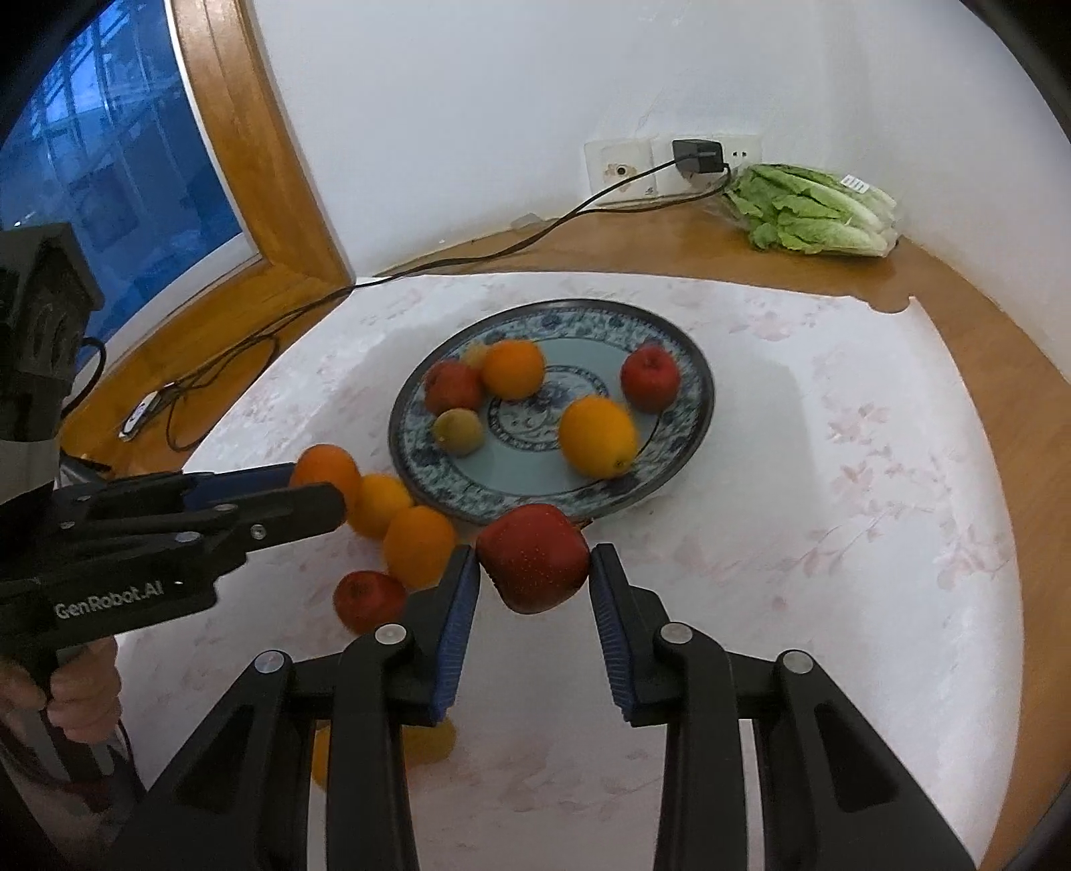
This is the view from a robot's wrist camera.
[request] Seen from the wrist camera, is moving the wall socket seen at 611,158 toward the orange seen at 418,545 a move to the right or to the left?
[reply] left
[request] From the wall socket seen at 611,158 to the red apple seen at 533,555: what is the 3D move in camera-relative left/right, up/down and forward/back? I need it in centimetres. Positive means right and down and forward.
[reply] -9.6, 39.6, -31.1
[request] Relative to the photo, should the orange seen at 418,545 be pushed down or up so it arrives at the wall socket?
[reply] up
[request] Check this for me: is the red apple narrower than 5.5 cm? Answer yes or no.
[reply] yes
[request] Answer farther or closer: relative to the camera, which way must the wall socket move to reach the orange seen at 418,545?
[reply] closer
